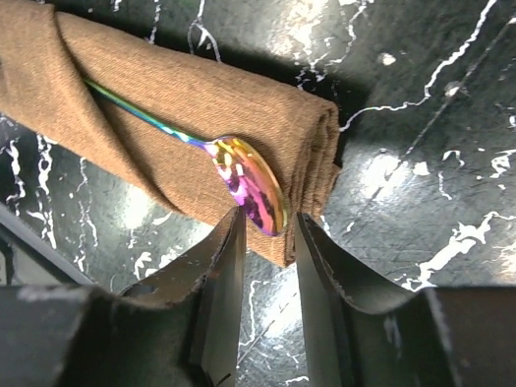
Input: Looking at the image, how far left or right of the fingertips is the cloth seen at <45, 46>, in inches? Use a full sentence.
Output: Taken left-right from the claw, the cloth seen at <45, 46> is located 4.6 in left.
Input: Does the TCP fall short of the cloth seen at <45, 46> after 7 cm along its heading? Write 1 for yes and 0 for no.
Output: 1
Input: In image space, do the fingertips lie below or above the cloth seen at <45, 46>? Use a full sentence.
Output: In the image, the fingertips are below the cloth seen at <45, 46>.
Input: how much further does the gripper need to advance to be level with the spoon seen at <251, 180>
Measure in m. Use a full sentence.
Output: Ignoring sideways offset, the spoon seen at <251, 180> is ahead of the fingertips along the tool axis by 0.023 m.
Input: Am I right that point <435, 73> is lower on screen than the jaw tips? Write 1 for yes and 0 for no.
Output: 0.
